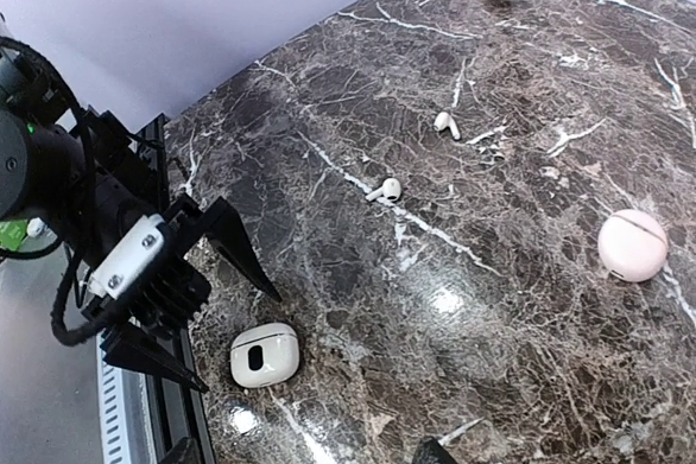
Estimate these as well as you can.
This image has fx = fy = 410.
> Determine the left-right offset of the small white plastic charging case seen at (x=266, y=351) from the fingertips.
2.8cm left
> How far forward along the gripper's axis does the small white plastic charging case seen at (x=266, y=351) sit relative to the gripper's fingertips?
15.8cm
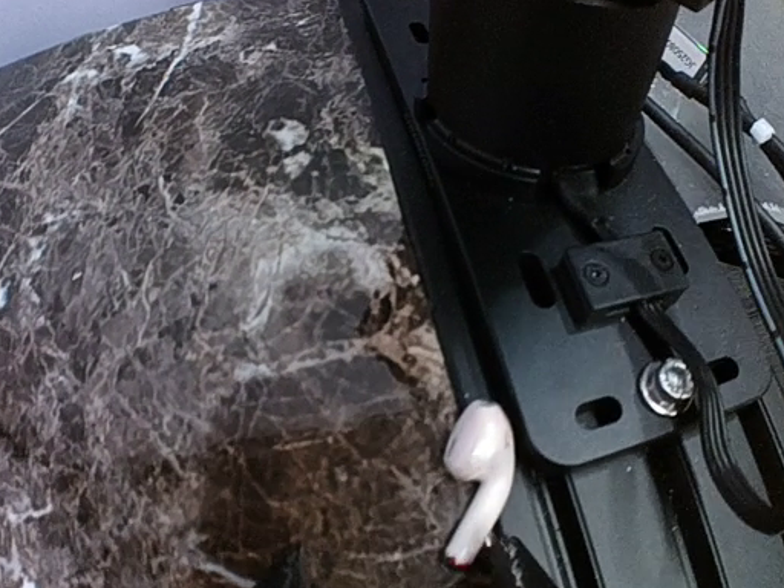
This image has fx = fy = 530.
> Determine the left-right offset of the white earbud seen at (x=480, y=455) from the fingertips.
1.6cm right
> How far forward along the gripper's axis does the white earbud seen at (x=480, y=455) sit relative to the gripper's fingertips?
1.7cm
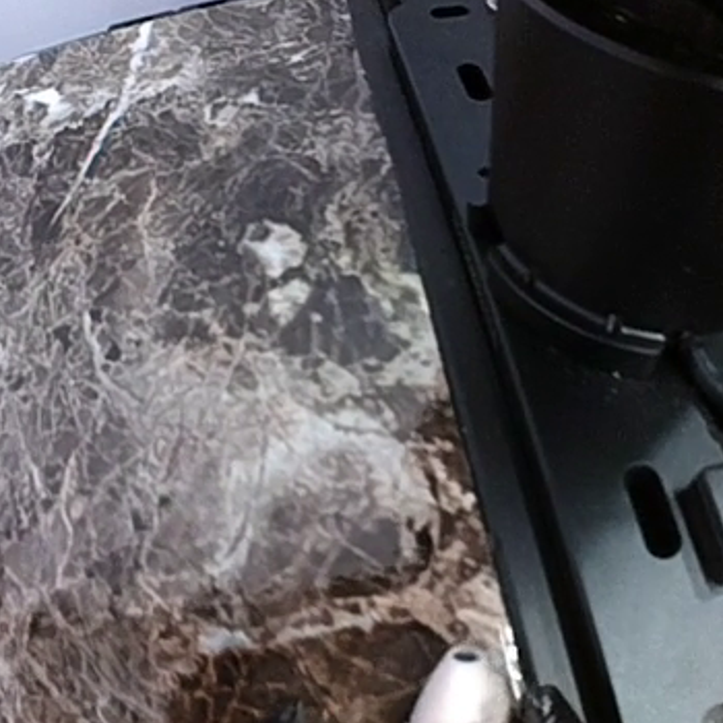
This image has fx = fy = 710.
> Determine the left-right offset of the white earbud seen at (x=461, y=715) from the fingertips.
0.6cm right
